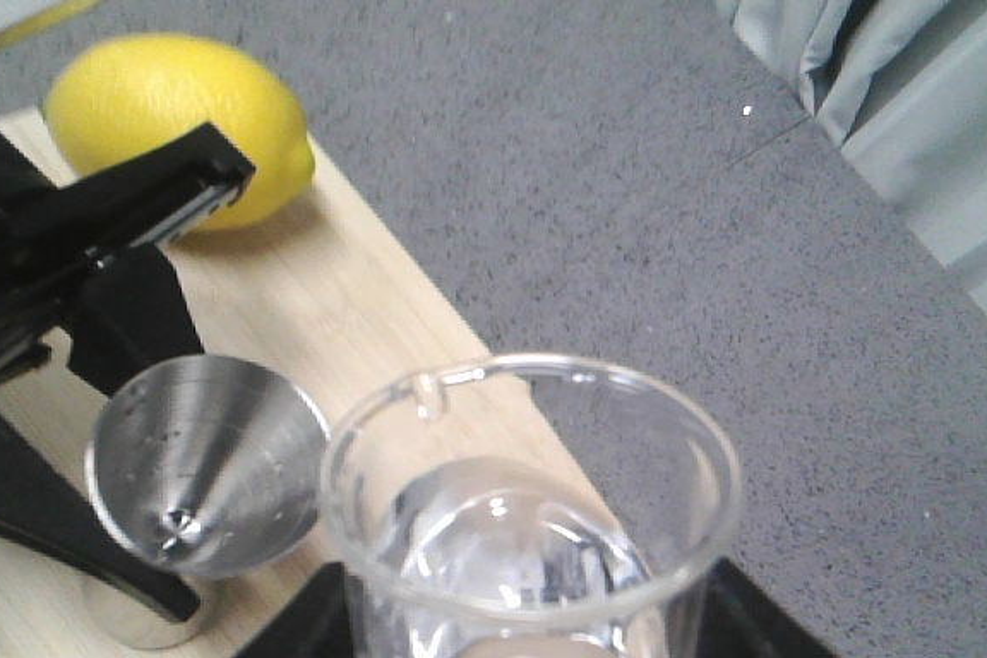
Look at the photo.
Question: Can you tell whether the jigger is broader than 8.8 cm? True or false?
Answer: False.

